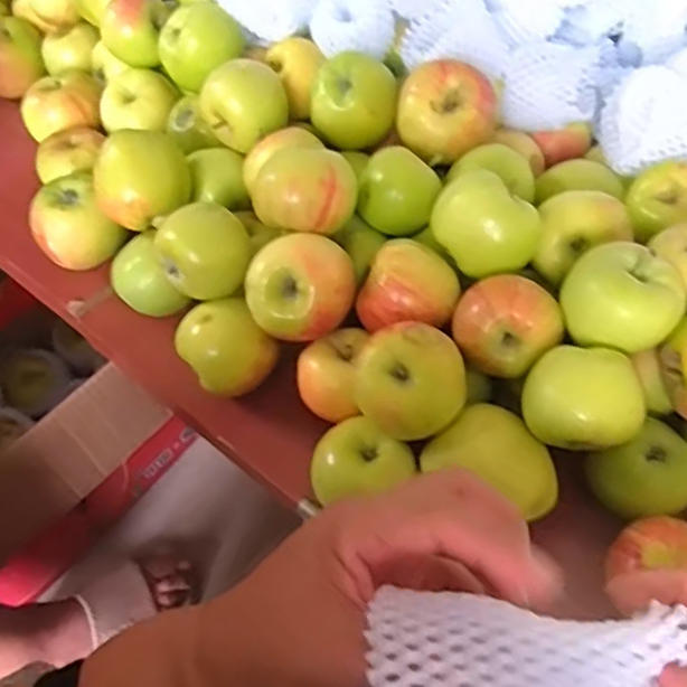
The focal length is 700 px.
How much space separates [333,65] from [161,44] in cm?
15.4

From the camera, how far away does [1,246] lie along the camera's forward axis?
62.2 centimetres

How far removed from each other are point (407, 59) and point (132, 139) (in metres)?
0.210

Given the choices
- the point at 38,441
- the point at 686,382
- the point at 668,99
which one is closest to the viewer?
the point at 686,382

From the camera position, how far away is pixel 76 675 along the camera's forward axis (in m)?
0.277

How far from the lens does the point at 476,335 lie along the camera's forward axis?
0.407 m

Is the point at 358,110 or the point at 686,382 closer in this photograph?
the point at 686,382

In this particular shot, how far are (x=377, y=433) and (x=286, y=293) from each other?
0.100m

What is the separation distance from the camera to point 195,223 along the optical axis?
1.475 ft

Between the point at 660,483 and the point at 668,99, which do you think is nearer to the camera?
the point at 660,483

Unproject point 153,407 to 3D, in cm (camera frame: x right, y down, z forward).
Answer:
(-20.6, 7.0, 76.3)

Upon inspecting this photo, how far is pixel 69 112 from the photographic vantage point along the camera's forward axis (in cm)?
59.0

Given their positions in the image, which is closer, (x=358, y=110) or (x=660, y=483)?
(x=660, y=483)

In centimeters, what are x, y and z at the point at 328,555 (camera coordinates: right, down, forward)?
(-0.6, 8.0, 26.3)

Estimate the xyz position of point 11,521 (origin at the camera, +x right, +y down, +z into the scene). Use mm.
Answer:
(-326, 175, 689)

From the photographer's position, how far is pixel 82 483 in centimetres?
73.2

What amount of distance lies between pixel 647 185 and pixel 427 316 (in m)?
0.189

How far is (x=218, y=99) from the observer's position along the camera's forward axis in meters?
0.506

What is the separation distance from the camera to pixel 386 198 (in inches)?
18.63

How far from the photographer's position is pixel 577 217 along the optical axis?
1.406 ft

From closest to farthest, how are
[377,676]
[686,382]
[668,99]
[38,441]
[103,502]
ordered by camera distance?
[377,676] < [686,382] < [668,99] < [38,441] < [103,502]

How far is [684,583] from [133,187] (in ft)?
1.325

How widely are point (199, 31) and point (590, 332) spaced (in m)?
0.382
